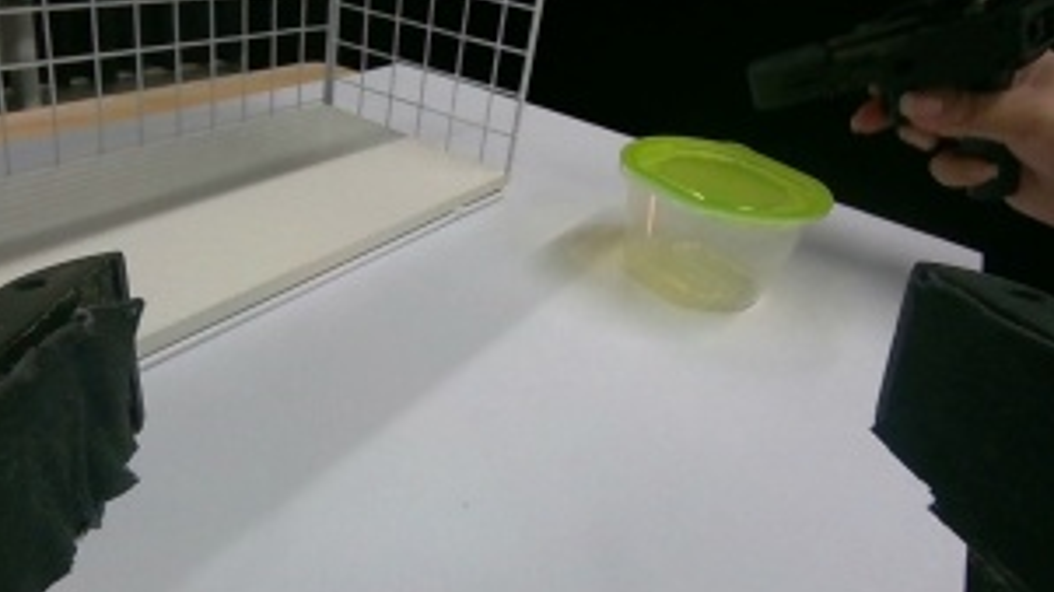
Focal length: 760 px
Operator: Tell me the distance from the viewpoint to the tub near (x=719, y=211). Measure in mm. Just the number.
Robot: 345
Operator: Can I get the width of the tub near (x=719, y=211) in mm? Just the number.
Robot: 84
